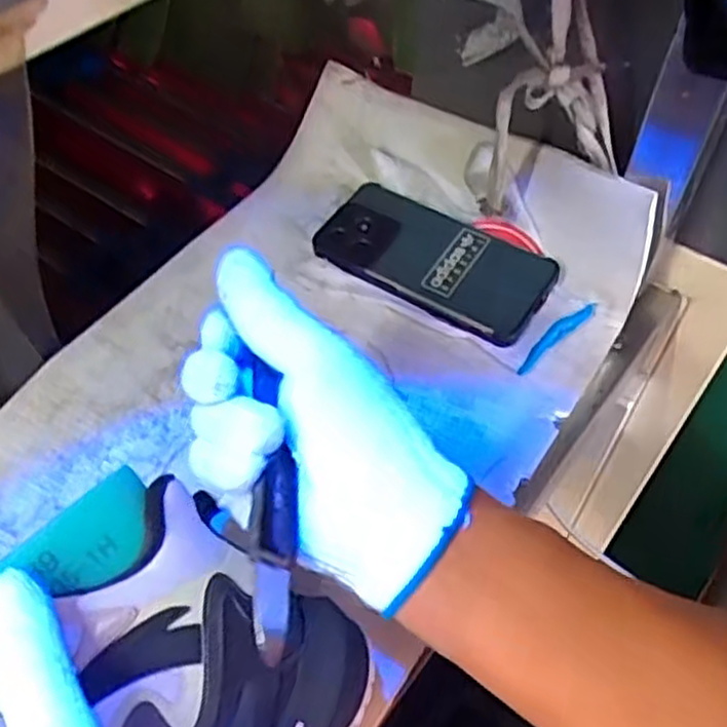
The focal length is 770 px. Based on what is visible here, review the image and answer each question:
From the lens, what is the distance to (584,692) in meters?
0.31

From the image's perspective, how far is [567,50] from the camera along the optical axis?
429 millimetres

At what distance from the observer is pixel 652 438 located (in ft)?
2.28

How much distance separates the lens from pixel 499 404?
49.4cm

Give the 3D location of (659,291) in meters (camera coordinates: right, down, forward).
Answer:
(0.222, -0.054, 0.579)

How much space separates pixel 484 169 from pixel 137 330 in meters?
0.27

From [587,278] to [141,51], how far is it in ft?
1.70

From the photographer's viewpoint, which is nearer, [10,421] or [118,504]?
[118,504]

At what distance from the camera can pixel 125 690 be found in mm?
290

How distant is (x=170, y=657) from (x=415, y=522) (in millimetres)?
111

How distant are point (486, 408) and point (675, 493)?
94.6cm

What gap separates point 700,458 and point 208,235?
0.98 m

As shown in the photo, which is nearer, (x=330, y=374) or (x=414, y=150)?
(x=330, y=374)

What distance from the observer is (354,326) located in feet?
1.76

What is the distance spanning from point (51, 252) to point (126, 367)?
7.53 inches

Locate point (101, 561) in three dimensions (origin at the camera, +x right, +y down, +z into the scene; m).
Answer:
(-0.109, 0.082, 0.321)

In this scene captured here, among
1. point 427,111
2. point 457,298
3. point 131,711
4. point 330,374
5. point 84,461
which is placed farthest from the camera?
point 427,111

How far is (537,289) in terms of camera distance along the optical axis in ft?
1.74

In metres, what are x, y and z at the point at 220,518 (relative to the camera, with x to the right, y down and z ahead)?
(-0.066, 0.071, 0.356)

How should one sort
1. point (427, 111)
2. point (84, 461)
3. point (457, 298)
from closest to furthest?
1. point (84, 461)
2. point (457, 298)
3. point (427, 111)

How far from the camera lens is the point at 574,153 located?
0.53 m

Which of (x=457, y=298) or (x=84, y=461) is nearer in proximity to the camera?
(x=84, y=461)

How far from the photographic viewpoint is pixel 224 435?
0.33m
